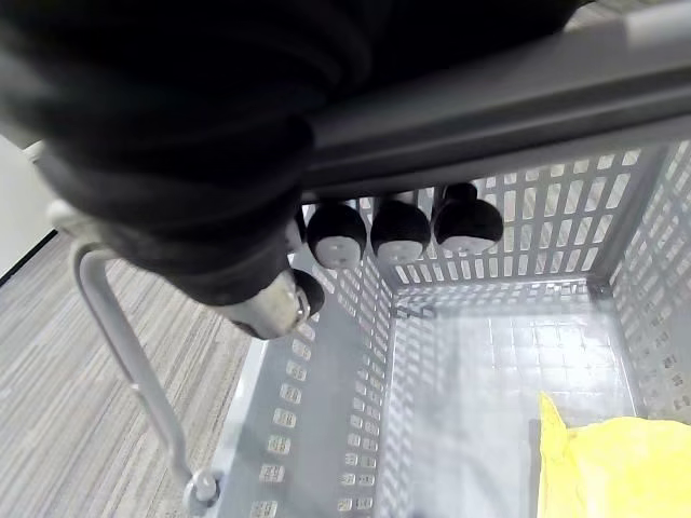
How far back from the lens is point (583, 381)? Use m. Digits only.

0.277

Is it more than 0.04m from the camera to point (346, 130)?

Yes

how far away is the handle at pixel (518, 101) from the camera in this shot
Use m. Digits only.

0.060

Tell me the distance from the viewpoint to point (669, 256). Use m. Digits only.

0.211

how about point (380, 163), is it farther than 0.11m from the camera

No

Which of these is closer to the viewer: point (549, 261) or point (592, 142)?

point (592, 142)

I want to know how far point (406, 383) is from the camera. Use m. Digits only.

0.330

